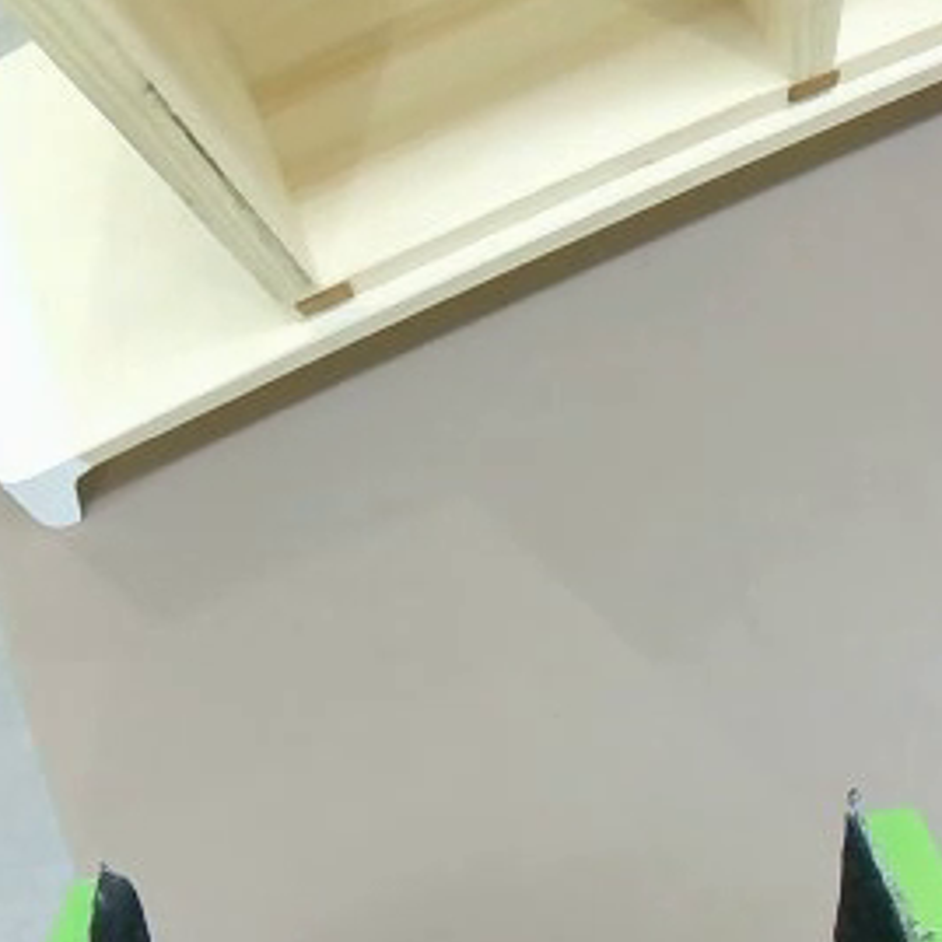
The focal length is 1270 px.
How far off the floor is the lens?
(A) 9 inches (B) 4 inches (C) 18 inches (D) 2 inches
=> C
